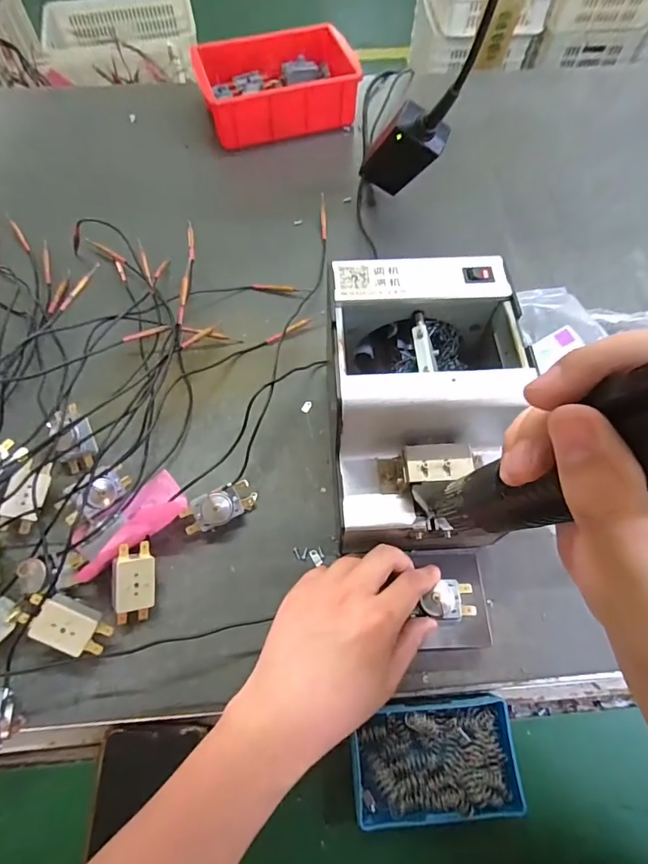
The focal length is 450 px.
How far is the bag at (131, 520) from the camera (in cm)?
36.3
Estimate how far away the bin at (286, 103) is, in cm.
60.9
